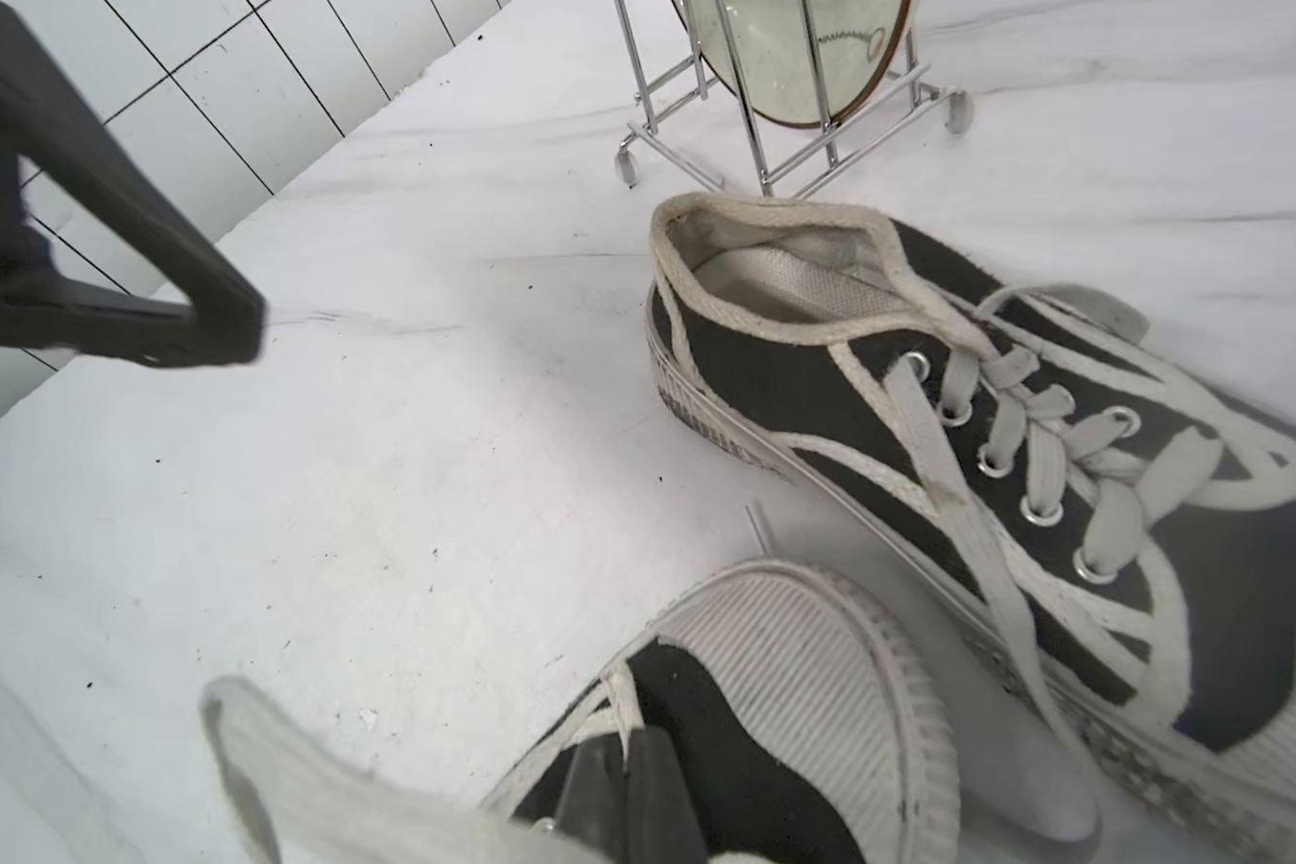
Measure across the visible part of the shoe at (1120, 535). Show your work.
Real size ~ 9.0 cm
Endpoints: (1019, 694), (1215, 386)
Size in pixels = sqrt((1215 - 1019)**2 + (694 - 386)**2) = 365 px
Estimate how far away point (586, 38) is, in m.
0.508
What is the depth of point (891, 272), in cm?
18.4
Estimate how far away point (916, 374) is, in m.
0.174
